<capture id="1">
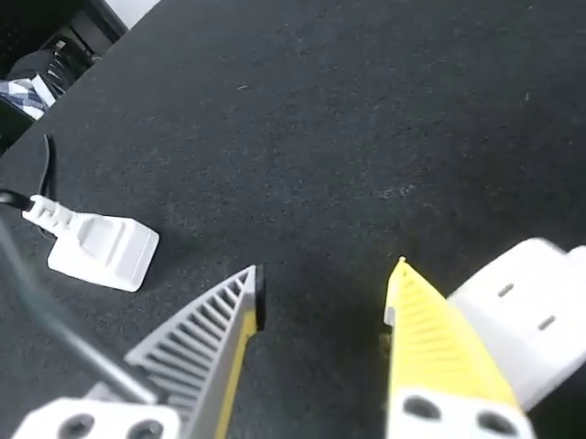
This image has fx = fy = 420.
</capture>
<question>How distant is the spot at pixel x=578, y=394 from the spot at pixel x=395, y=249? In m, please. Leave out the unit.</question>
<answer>0.064</answer>
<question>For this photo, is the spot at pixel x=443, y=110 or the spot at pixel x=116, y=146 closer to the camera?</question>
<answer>spot at pixel x=443, y=110</answer>
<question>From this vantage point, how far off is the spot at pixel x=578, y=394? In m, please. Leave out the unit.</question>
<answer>0.107</answer>
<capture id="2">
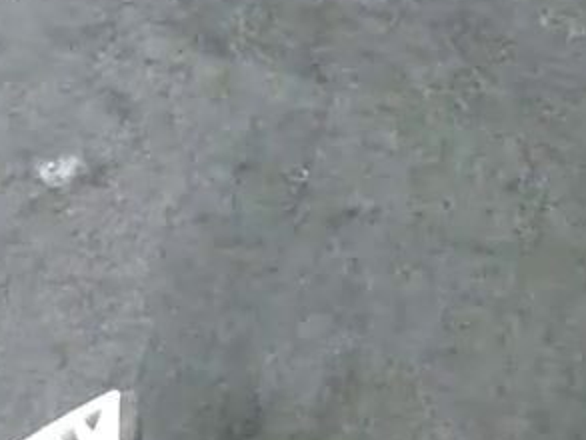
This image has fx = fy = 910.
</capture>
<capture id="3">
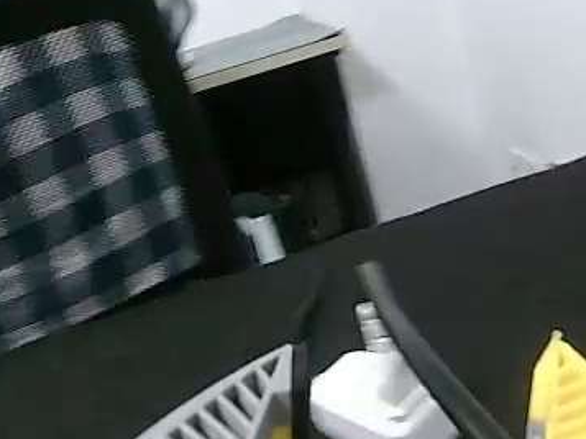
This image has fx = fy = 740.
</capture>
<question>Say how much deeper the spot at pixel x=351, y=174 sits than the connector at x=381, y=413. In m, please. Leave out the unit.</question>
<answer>1.351</answer>
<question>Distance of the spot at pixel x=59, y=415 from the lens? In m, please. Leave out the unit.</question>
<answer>0.324</answer>
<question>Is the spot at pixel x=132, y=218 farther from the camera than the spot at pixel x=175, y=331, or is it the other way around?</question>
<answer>spot at pixel x=132, y=218</answer>
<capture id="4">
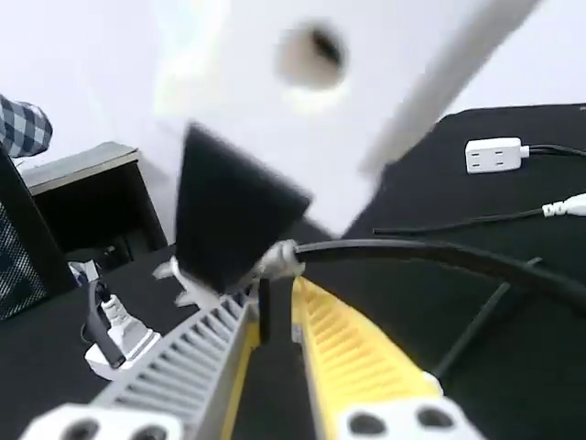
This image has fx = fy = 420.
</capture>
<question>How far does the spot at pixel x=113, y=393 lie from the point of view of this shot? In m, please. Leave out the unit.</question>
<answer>0.080</answer>
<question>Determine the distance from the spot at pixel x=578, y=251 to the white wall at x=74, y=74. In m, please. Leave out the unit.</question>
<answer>1.501</answer>
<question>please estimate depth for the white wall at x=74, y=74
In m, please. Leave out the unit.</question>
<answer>1.384</answer>
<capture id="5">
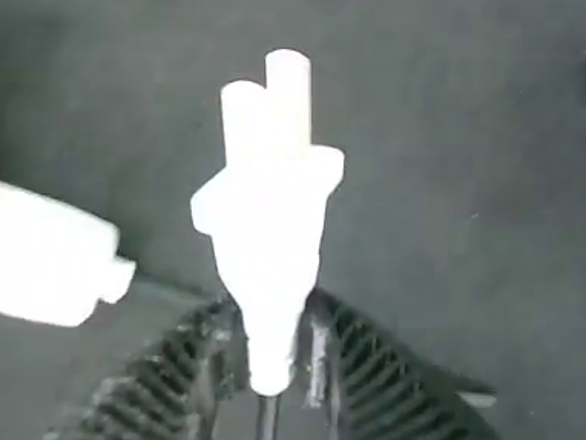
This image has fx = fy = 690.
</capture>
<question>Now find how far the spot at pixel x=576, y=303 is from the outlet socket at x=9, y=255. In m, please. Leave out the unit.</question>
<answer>0.171</answer>
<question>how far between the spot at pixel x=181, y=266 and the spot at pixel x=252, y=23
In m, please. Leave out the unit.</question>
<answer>0.076</answer>
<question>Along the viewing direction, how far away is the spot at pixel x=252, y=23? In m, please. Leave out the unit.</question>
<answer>0.191</answer>
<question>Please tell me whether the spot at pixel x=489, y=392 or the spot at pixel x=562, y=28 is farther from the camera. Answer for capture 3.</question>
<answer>spot at pixel x=562, y=28</answer>
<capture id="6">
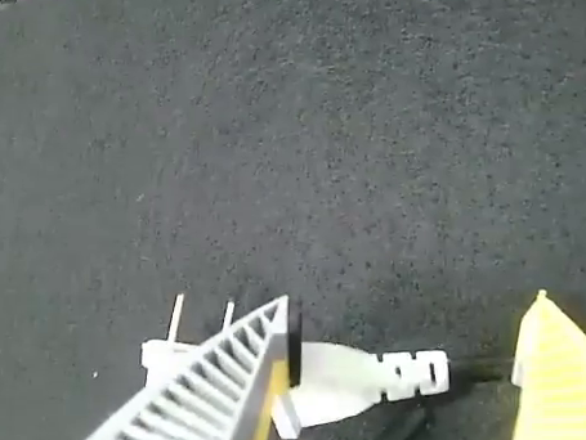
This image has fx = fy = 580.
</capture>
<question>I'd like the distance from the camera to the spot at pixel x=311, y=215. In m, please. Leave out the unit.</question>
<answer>0.146</answer>
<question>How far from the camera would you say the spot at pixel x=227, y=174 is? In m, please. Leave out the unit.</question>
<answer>0.161</answer>
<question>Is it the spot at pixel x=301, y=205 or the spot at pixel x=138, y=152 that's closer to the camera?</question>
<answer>spot at pixel x=301, y=205</answer>
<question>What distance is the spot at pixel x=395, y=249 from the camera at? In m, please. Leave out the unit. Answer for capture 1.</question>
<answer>0.145</answer>
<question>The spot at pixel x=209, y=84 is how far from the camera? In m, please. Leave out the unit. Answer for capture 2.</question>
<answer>0.166</answer>
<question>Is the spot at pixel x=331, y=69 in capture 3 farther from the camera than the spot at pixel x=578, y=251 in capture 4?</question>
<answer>yes</answer>
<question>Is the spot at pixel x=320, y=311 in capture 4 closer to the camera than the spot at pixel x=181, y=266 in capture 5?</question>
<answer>yes</answer>
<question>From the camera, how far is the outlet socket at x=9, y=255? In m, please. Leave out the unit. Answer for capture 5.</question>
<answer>0.196</answer>
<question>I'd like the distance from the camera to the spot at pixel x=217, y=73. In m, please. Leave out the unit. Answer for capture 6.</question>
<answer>0.171</answer>
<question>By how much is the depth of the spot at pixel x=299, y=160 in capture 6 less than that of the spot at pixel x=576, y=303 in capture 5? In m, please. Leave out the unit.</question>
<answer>0.069</answer>
